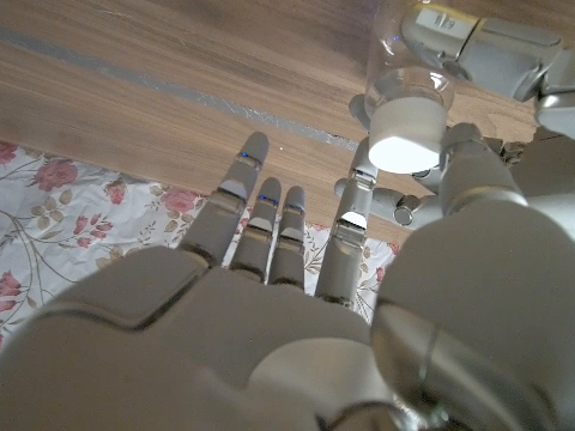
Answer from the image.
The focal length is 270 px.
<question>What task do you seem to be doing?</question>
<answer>I seem to be handling a small container with my robotic fingers.</answer>
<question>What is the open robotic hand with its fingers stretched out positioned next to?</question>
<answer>The open hand is next to another robotic hand that is by a clear container with a white end.</answer>
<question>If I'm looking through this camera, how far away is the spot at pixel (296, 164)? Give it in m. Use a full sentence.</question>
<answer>Seen from the camera, the spot at pixel (296, 164) lies at a depth of 0.391 m.</answer>
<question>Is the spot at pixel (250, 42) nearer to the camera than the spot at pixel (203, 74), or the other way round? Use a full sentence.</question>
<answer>Between the spot at pixel (203, 74) and the spot at pixel (250, 42), the one closer to the camera is the spot at pixel (250, 42).</answer>
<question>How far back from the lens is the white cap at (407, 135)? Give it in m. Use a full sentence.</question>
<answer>As far as I can tell, the white cap at (407, 135) is 0.130 m from the camera.</answer>
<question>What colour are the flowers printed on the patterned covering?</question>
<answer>Pink or red</answer>
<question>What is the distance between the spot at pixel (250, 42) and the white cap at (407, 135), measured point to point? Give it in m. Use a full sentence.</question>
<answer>As the crow flies, the spot at pixel (250, 42) to the white cap at (407, 135) is 0.178 m.</answer>
